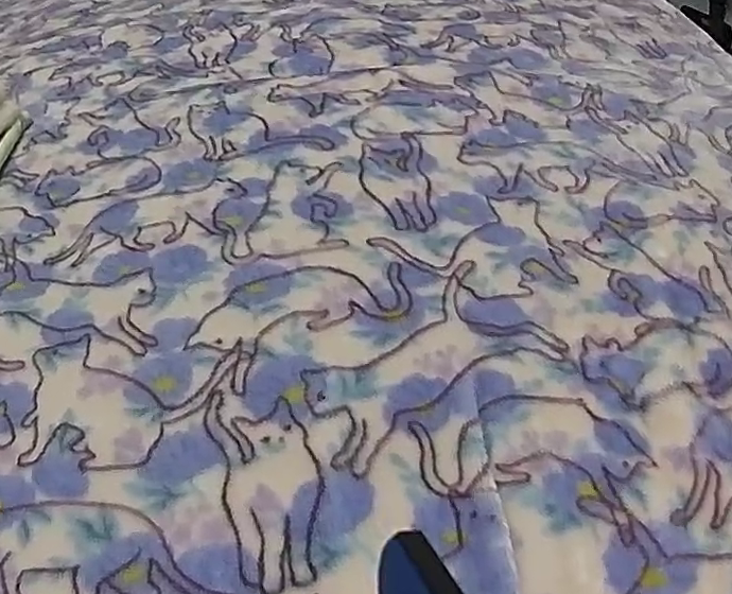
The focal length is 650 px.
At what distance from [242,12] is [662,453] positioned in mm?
691

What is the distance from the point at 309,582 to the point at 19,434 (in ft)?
0.617

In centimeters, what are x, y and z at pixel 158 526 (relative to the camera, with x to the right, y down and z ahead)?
(-9.6, 11.0, 28.6)

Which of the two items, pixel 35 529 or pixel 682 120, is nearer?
pixel 35 529

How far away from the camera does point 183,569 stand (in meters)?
0.268

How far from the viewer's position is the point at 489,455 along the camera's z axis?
325 millimetres

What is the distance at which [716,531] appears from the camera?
0.928 ft

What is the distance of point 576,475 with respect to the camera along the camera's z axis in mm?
316

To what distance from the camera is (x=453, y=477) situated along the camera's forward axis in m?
0.314

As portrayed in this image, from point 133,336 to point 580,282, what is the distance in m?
0.296

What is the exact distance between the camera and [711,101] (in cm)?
61.5

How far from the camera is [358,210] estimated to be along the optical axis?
18.80 inches

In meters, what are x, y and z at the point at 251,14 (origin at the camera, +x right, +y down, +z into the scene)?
(-0.123, -0.356, 0.754)

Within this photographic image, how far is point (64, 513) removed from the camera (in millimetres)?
285

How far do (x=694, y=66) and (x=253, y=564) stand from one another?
72.5cm

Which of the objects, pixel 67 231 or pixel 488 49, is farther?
pixel 488 49

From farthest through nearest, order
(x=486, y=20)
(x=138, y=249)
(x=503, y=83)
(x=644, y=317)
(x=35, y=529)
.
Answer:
(x=486, y=20), (x=503, y=83), (x=138, y=249), (x=644, y=317), (x=35, y=529)

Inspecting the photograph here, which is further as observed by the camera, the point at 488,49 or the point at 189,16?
the point at 189,16

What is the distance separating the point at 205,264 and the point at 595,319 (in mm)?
262

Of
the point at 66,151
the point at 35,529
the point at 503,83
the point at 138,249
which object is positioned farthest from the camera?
the point at 503,83

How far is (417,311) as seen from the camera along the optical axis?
15.95 inches

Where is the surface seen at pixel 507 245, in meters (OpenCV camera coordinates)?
(0.101, -0.037, 0.453)

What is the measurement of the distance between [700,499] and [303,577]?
8.26 inches
